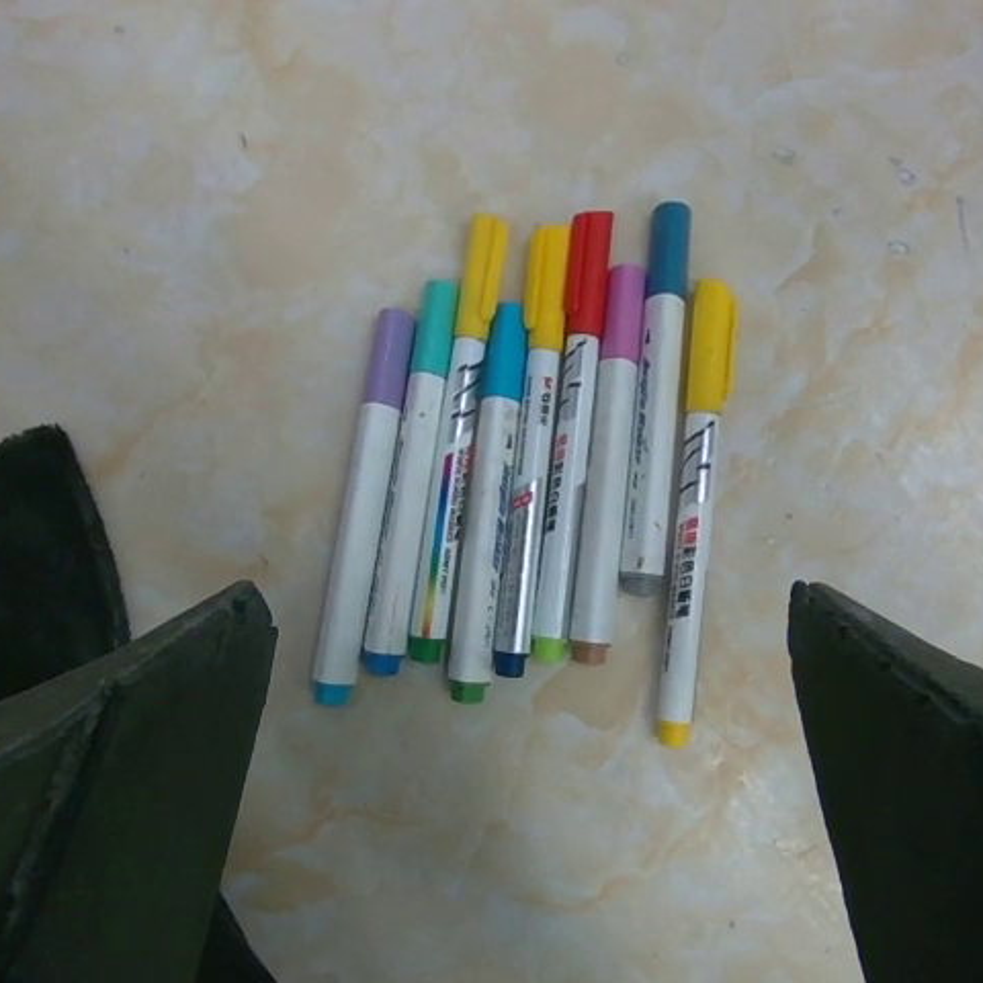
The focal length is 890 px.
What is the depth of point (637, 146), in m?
0.287
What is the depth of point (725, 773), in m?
0.266
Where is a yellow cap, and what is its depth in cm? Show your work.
Pixel: (715, 302)
Opposite edges: (708, 412), (718, 282)
Apparent span = √((718 - 708)² + (412 - 282)²) = 130 px
Real span ≈ 4.1 cm
Distance from the camera = focal length × real span / apparent span = 890 × 4.1 / 130 = 28.1 cm
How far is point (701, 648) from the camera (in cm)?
27.0
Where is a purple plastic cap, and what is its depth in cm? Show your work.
Pixel: (396, 326)
Opposite edges: (382, 403), (397, 310)
Apparent span = √((397 - 382)² + (403 - 310)²) = 94 px
Real span ≈ 3.0 cm
Distance from the camera = focal length × real span / apparent span = 890 × 3.0 / 94 = 28.4 cm
